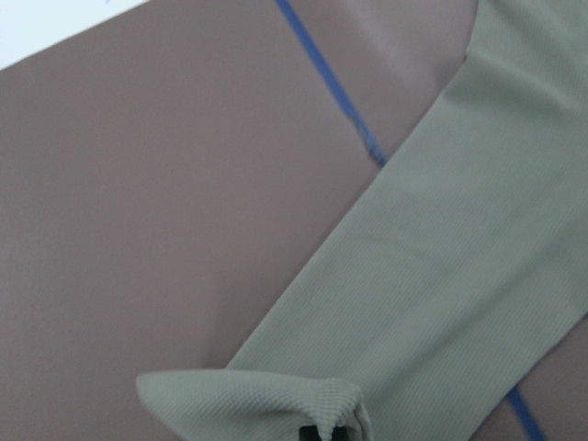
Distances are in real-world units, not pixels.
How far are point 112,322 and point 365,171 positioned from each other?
21.8cm

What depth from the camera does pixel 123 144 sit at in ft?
1.174

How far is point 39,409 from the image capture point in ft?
0.969

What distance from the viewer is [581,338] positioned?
27.5cm

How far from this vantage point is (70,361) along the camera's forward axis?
0.304 m

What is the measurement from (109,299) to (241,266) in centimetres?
10.0

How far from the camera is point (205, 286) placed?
1.023 ft

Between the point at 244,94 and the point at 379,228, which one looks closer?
the point at 379,228

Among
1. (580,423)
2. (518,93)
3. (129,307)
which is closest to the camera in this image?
(580,423)

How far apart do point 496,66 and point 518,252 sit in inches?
6.07

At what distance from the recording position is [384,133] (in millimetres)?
336

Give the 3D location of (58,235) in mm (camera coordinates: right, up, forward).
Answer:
(-186, -10, 337)

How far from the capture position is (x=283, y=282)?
30.7 cm

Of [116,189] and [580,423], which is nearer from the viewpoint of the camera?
[580,423]

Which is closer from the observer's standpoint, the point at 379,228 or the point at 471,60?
the point at 379,228

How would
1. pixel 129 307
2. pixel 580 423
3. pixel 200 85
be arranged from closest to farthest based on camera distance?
pixel 580 423
pixel 129 307
pixel 200 85

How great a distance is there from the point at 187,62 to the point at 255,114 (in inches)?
3.32

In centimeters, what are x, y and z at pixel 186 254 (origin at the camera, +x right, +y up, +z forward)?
(-8.1, -2.4, 32.1)

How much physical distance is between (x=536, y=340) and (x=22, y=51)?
1.626 feet

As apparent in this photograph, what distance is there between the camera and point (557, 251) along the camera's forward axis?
0.965 ft

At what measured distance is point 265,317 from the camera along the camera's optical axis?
298 mm

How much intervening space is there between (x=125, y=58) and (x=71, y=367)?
26.5 centimetres

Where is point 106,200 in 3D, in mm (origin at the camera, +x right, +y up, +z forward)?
(-151, 18, 343)
